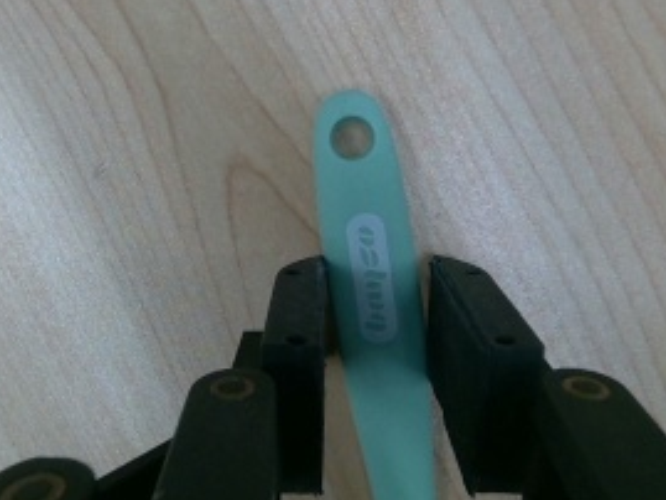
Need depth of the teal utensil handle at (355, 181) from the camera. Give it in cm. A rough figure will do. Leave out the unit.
10
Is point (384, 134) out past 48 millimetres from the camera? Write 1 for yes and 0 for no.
1
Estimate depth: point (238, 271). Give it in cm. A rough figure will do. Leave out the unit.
11
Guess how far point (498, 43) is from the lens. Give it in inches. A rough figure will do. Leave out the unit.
4
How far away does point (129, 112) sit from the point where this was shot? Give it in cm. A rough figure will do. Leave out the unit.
11
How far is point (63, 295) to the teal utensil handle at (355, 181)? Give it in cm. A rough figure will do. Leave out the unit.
7
